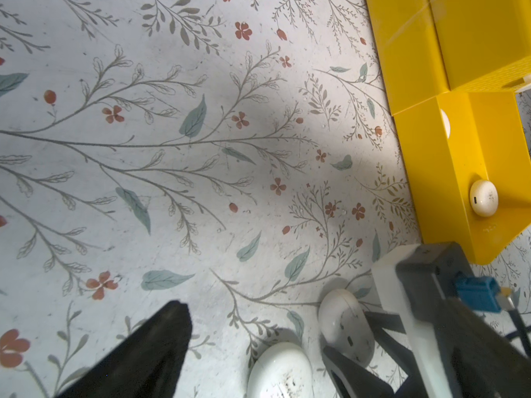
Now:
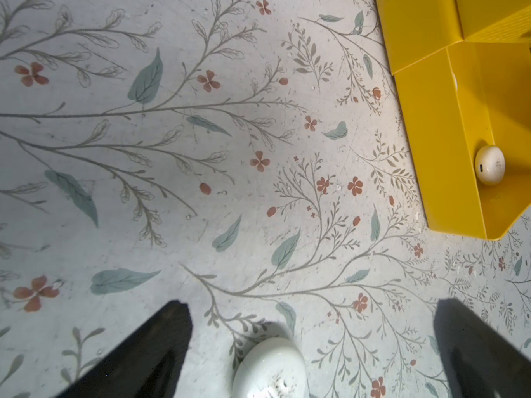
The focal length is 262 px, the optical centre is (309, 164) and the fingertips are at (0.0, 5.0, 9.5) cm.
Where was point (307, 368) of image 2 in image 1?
[313, 375]
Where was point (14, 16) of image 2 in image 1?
[105, 72]
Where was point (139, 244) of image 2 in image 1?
[180, 250]
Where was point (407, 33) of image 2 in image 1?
[404, 82]
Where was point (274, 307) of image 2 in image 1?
[286, 314]
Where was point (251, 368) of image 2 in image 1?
[264, 367]
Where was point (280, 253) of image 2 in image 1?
[292, 267]
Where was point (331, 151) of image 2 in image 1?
[338, 180]
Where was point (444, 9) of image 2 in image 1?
[434, 66]
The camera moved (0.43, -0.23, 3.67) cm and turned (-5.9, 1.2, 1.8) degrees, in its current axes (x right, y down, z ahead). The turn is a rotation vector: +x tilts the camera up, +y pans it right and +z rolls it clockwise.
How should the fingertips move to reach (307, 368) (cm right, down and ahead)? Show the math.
In image 1: (313, 375)
Lens distortion: small
Without the rotation = (313, 375) rotated by (5.9, -1.2, -1.8) degrees = (313, 334)
Parallax in y = 334 − 368 = -34 px
Pixels from centre = 334 − 164 = 170 px
Depth = (focal length × move down − pixels from centre × move ahead) ÷ parallax = (262 × (-0.23) − 170 × 3.67) ÷ (-34) = (-60.26 − 623.9) ÷ (-34) = -684.16 ÷ (-34) = 20.1 cm
Right of the camera ≈ -0.1 cm
Down from the camera ≈ 14.7 cm
Offset = (right, down, depth) − fingertips = (-0.1, 14.7, 20.1) − (0.0, 5.0, 9.5) = (-0.1, 9.7, 10.6) cm
Between the fingers? no
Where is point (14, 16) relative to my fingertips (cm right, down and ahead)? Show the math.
In image 1: (105, 72)
Lens distortion: small
Without the rotation = (105, 72) rotated by (5.9, -1.2, -1.8) degrees = (84, 46)
Parallax in x = 84 − 14 = 70 px
Pixels from centre = 84 − 309 = -225 px
Depth = (focal length × move right − pixels from centre × move ahead) ÷ parallax = (262 × 0.43 − (-225) × 3.67) ÷ 70 = (112.66 − (-825.75)) ÷ 70 = 938.41 ÷ 70 = 13.4 cm
Right of the camera ≈ -15.1 cm
Down from the camera ≈ -7.1 cm
Offset = (right, down, depth) − fingertips = (-15.1, -7.1, 13.4) − (0.0, 5.0, 9.5) = (-15.1, -12.1, 3.9) cm
Between the fingers? no
